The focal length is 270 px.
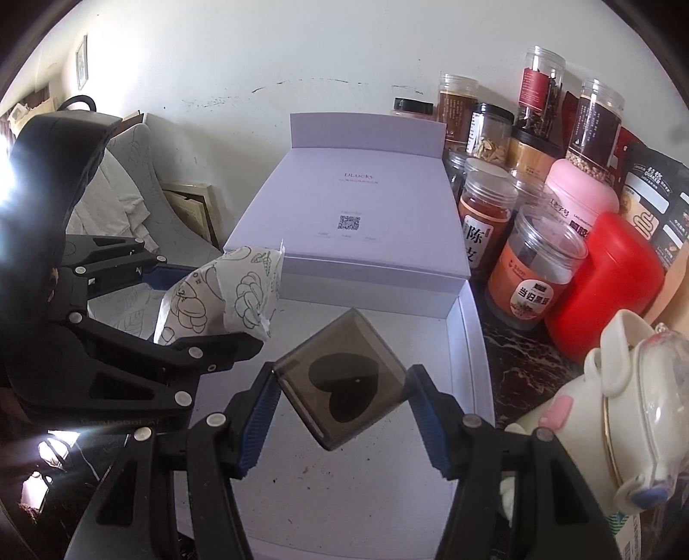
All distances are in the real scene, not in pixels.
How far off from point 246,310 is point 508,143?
37.3cm

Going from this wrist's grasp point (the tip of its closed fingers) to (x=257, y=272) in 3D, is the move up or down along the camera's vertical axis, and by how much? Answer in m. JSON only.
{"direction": "up", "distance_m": 0.050}

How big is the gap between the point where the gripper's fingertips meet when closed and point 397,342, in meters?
0.116

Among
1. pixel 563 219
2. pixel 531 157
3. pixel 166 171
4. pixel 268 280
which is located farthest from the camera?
pixel 166 171

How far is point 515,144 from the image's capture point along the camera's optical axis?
0.258 meters

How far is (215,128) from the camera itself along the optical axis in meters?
0.542

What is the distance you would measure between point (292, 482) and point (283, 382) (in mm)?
111

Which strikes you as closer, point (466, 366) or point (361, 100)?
point (466, 366)

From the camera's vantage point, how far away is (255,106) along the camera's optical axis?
0.459m

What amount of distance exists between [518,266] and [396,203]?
0.141m

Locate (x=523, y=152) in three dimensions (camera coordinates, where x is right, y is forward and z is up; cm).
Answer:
(24.4, 25.4, 19.6)

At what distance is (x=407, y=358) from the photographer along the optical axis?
0.223 metres

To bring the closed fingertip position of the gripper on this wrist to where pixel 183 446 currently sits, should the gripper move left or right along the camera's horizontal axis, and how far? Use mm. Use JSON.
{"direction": "left", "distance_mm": 51}

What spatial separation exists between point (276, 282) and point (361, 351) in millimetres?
74

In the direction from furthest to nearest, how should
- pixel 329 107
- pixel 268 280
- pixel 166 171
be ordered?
pixel 166 171
pixel 329 107
pixel 268 280

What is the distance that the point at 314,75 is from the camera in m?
0.365

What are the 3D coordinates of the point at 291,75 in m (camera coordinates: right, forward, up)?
(-0.100, 0.378, 0.440)

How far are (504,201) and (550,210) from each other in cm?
6.9

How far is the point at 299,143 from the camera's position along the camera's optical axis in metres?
0.350

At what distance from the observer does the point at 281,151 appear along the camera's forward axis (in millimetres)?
517

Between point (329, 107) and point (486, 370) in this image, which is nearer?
point (486, 370)

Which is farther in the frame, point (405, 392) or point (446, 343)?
point (446, 343)

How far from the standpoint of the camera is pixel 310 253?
224 mm

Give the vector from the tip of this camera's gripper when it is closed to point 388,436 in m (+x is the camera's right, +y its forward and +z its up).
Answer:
(0.034, 0.049, -0.067)

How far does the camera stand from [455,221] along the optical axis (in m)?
0.250

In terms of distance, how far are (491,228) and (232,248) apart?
10.28 inches

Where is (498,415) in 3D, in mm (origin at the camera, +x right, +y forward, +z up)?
(138, 187, -104)
